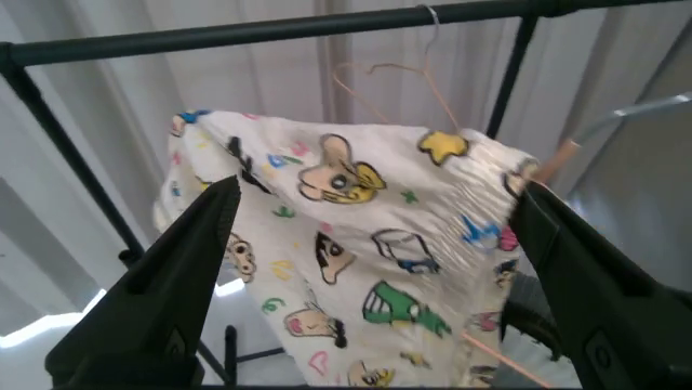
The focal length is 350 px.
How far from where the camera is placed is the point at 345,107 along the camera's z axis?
1.000 metres

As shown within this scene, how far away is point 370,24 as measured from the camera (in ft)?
1.461

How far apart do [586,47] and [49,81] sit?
1.386 meters

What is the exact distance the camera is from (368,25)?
44.5 cm

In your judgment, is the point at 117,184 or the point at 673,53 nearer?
the point at 117,184

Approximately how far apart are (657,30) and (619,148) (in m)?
0.506

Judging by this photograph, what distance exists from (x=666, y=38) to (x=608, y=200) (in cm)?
67.1

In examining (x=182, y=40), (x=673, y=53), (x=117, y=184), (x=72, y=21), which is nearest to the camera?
(x=182, y=40)

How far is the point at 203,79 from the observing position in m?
0.870

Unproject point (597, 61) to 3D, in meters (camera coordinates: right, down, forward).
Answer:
(0.793, -0.429, 1.093)

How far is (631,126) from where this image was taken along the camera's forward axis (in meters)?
1.374

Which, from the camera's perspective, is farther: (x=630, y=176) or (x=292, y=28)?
(x=630, y=176)

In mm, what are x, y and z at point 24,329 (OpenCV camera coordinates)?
(-1176, 483, 1289)

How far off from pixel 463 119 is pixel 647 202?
2.925 ft

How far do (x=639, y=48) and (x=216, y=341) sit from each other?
1733 millimetres

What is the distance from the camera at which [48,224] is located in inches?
40.38

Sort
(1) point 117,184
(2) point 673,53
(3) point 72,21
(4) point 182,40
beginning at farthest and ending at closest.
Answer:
(2) point 673,53 → (1) point 117,184 → (3) point 72,21 → (4) point 182,40

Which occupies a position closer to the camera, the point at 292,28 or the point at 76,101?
the point at 292,28

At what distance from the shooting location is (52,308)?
4.122 feet

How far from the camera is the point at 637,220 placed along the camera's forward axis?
55.51 inches

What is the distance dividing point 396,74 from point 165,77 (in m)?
0.587

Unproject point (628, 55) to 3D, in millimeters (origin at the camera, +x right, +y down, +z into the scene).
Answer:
(906, -453, 1111)

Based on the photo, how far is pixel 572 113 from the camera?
118.0 centimetres
